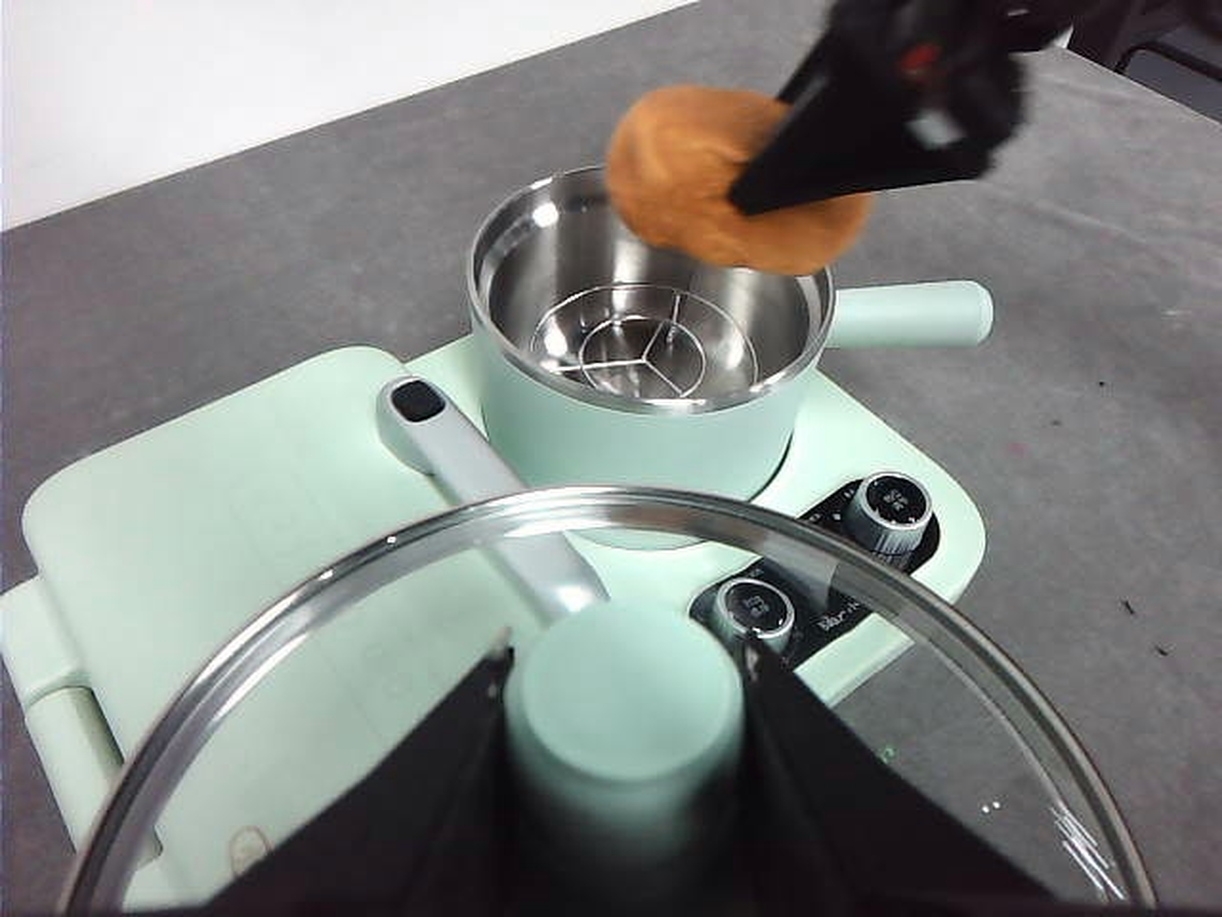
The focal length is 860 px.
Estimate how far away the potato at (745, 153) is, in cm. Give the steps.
Physical size ≈ 6.1 cm
Edges: (710, 262), (765, 95)
Size in pixels = sqrt((765 - 710)^2 + (262 - 95)^2) = 176 px
Depth = focal length * physical size / size in pixels = 860 * 6.1 / 176 = 29.8 cm
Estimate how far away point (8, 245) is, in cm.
56.9
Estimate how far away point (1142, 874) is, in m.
0.127
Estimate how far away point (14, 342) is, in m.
0.514
